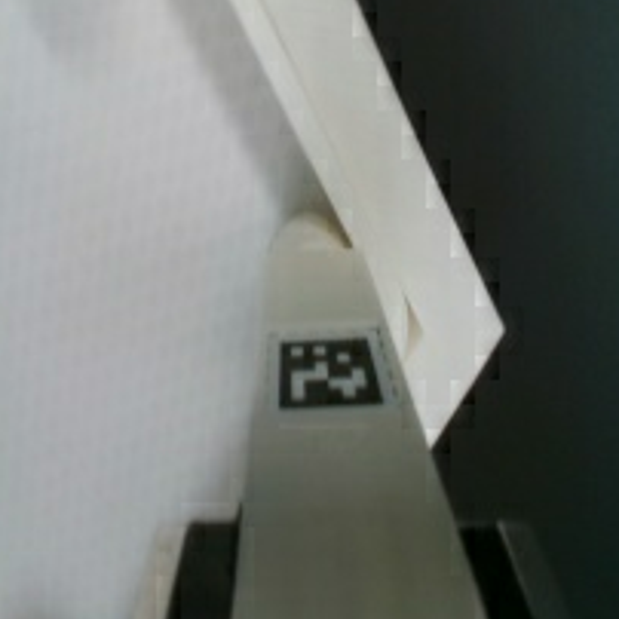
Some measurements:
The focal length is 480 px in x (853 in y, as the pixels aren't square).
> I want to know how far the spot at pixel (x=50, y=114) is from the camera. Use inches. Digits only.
6.4
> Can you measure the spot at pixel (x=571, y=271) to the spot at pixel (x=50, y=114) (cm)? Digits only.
19.5
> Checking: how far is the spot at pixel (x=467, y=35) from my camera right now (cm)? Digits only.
17.4
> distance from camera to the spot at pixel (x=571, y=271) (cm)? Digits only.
19.4
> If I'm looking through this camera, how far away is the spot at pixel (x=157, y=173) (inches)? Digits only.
6.6
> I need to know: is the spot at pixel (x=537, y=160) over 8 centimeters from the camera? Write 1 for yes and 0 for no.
1
